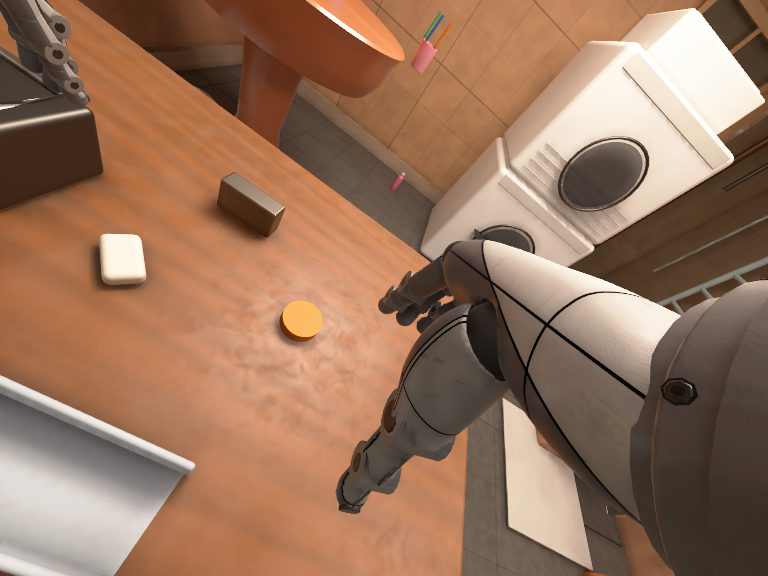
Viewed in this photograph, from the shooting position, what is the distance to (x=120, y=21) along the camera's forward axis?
4.727ft

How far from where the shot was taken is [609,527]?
67.60 inches

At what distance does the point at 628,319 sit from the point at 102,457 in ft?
1.338

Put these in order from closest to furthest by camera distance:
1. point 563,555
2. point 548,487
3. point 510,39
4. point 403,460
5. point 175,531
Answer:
point 403,460 < point 175,531 < point 563,555 < point 548,487 < point 510,39

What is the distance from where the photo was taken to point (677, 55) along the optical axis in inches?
51.47

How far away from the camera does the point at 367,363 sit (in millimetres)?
478

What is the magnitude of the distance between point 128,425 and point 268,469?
0.151 metres

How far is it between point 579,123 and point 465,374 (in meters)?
1.918

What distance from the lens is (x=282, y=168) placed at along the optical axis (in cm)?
63.4

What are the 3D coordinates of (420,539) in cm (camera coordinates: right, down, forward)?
(4.9, 33.8, 37.5)

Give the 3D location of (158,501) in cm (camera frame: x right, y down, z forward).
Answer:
(-21.7, 20.5, 26.8)

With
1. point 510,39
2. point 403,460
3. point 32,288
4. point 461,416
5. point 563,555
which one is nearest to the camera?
point 461,416

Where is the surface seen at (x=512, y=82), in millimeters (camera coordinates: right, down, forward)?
(999, -1598, 2171)

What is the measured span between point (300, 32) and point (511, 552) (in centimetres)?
231.9

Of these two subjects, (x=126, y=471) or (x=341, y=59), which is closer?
(x=126, y=471)

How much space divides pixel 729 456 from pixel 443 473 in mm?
499

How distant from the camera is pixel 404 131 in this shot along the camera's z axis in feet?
8.512

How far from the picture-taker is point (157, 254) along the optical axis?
0.389 meters

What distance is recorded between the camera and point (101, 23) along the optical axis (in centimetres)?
57.0

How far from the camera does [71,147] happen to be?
34.4 cm

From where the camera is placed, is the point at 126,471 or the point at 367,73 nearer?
the point at 126,471

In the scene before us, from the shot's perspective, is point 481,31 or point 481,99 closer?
point 481,31

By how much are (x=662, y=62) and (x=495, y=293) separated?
2.099 metres
